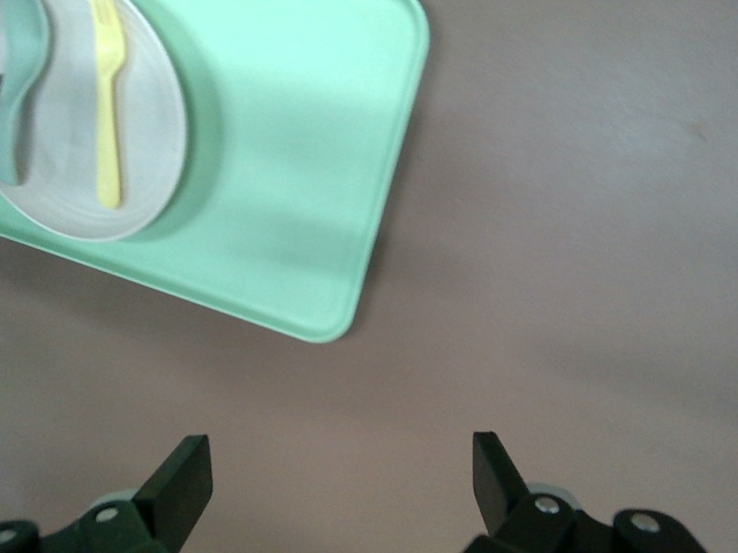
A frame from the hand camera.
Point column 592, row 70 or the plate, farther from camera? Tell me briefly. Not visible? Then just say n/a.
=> The plate is farther.
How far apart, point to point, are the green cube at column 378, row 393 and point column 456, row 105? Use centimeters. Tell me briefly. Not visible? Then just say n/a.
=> n/a
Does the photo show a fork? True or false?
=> True
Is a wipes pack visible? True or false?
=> False
